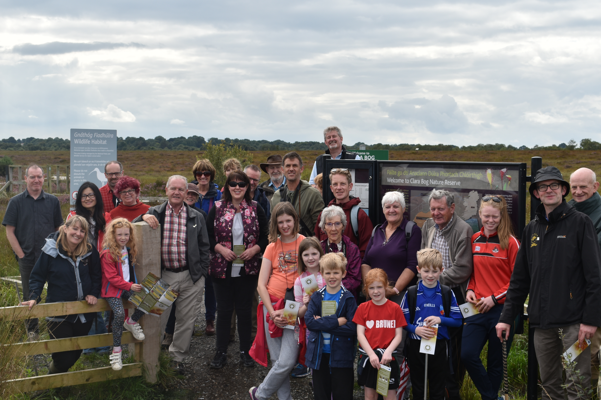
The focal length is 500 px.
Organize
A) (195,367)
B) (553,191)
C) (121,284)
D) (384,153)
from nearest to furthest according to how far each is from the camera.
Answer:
(553,191)
(121,284)
(195,367)
(384,153)

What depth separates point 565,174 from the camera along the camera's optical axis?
38.2 meters

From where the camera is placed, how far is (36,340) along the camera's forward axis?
468 cm

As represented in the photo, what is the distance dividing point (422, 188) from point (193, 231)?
2.64m

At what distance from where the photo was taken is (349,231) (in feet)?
17.6

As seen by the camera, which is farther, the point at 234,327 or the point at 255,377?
the point at 234,327

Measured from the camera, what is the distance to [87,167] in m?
10.7

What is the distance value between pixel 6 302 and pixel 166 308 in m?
3.33

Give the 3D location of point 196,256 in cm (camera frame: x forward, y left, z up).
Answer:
(565, 115, -63)

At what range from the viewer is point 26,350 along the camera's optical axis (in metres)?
4.49

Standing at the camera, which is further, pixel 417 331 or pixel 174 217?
pixel 174 217

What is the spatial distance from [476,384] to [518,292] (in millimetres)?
963

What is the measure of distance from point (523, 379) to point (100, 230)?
4.97 m

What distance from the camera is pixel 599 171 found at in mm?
39661

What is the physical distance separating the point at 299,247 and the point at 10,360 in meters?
2.60

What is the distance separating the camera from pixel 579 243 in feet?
12.8

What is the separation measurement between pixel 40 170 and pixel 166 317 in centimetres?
267

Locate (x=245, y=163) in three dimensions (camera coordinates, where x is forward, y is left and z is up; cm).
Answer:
(2212, 238, 158)

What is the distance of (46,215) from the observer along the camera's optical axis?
6612 millimetres

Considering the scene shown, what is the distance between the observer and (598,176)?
36.5 m

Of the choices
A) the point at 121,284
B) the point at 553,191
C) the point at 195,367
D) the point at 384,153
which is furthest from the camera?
the point at 384,153

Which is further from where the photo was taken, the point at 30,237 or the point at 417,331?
the point at 30,237

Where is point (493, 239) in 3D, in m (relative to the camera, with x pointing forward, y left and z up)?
(4.60, -1.77, -0.37)
